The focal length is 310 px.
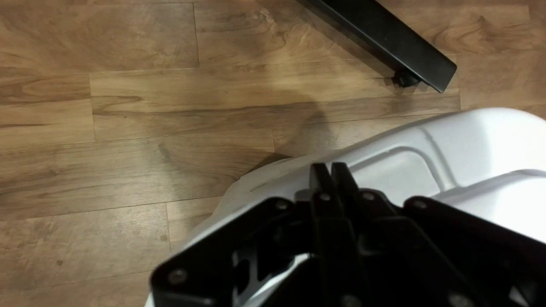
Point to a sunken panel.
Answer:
(396, 173)

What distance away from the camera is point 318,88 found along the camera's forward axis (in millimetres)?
811

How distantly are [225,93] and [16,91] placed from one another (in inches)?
18.23

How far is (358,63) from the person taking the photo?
82.8cm

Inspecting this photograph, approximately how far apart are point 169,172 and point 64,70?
33.0 centimetres

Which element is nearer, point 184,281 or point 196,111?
point 184,281

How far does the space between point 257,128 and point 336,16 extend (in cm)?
32.3

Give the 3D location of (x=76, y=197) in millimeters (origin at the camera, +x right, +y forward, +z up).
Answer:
(-455, 722, -98)

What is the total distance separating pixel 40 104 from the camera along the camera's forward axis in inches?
27.97

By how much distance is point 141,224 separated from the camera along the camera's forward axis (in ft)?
2.44

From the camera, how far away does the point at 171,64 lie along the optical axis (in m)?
0.76

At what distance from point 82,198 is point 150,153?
7.14 inches

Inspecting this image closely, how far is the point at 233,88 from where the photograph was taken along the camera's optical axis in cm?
77.8

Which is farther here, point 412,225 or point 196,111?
point 196,111

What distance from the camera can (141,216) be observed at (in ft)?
2.44

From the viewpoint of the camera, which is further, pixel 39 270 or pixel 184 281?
pixel 39 270

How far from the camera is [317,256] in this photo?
87 millimetres

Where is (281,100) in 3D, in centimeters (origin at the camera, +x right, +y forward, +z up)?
(1.8, 79.6, 13.7)
